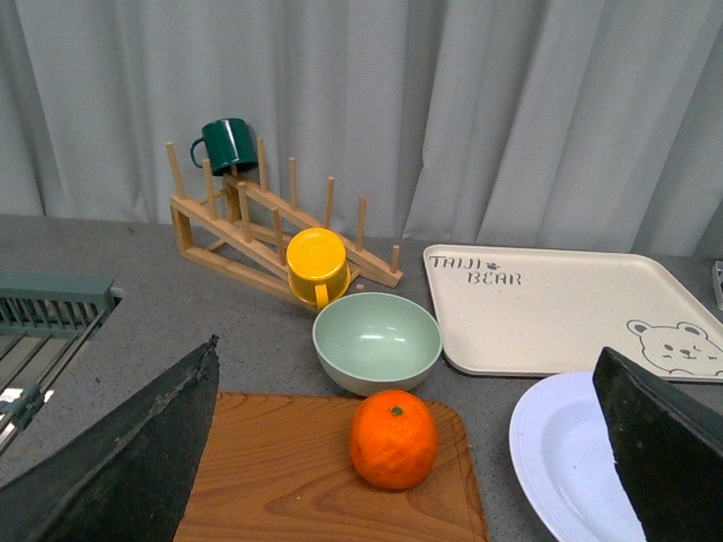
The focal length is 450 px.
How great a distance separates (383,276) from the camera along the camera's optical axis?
0.641 m

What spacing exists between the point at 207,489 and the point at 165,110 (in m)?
0.539

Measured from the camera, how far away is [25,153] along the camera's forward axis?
2.331 ft

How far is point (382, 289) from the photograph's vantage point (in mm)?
638

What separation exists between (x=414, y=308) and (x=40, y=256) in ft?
1.857

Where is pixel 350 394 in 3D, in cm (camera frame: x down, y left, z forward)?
(12.3, 1.1, 47.7)

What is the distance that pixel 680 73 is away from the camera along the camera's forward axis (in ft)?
1.993

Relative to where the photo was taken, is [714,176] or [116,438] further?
[714,176]

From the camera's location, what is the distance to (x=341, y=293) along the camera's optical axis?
0.554 m

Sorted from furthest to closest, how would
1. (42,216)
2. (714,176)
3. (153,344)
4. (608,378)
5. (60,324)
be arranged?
1. (42,216)
2. (714,176)
3. (60,324)
4. (153,344)
5. (608,378)

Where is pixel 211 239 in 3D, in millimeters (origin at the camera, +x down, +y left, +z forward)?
(-60, 233, 706)

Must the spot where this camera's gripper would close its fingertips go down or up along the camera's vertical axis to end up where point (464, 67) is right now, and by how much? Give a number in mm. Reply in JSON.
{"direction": "up", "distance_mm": 302}

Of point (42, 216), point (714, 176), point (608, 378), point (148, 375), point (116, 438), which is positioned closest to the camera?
point (116, 438)

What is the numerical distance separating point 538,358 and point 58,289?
2.049ft

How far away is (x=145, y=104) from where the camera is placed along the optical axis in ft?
2.183

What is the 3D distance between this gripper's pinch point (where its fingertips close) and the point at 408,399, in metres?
0.287

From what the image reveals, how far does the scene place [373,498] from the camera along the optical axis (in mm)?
373

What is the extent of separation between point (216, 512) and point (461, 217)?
1.856 ft

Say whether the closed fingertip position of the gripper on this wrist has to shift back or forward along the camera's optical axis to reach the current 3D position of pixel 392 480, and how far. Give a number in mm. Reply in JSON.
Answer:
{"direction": "forward", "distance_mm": 252}

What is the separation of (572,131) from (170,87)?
59.2 centimetres

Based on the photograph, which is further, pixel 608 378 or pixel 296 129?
pixel 296 129

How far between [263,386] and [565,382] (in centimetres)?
31.7

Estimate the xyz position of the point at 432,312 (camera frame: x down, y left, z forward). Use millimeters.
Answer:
(45, -95, 602)

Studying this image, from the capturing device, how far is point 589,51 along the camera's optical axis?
589mm

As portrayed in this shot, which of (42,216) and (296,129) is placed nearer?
(296,129)

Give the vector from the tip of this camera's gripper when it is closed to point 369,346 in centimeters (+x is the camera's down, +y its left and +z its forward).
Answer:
(6.0, 0.0, 42.0)

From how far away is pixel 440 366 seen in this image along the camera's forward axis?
1.709ft
